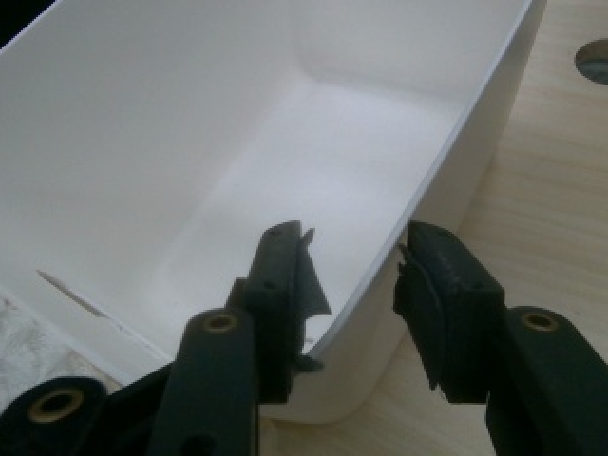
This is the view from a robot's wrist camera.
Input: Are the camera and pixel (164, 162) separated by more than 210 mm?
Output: yes
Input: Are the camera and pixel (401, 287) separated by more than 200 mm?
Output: no
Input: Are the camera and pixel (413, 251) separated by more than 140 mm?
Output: no
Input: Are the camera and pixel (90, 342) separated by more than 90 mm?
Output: yes
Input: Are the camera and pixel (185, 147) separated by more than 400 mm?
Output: no
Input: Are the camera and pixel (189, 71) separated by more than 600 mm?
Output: no
